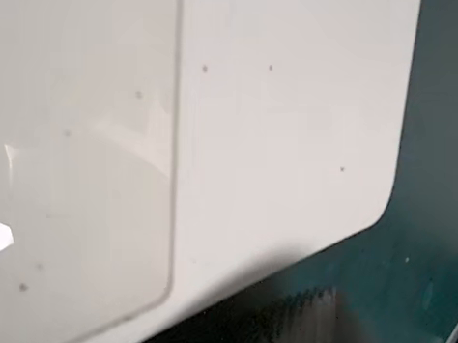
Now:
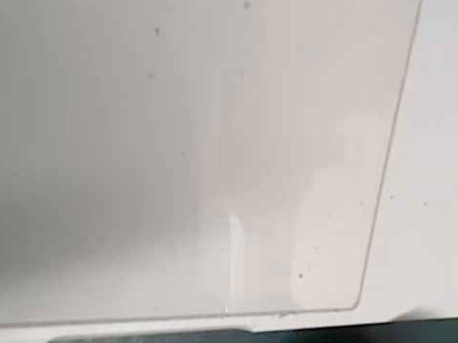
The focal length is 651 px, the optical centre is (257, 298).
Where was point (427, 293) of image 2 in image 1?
[286, 224]
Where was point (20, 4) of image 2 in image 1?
out of view
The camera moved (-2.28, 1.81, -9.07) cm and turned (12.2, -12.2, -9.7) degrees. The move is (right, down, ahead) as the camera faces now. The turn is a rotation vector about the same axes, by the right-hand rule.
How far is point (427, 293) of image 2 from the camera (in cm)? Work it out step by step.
Same point in image 1: (286, 224)
Lens distortion: small, but non-square pixels can throw off triangulation
Estimated depth ~ 22.0 cm
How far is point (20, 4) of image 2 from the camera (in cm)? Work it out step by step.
Same point in image 1: out of view, so can't triangulate
Estimated depth ~ 10.7 cm
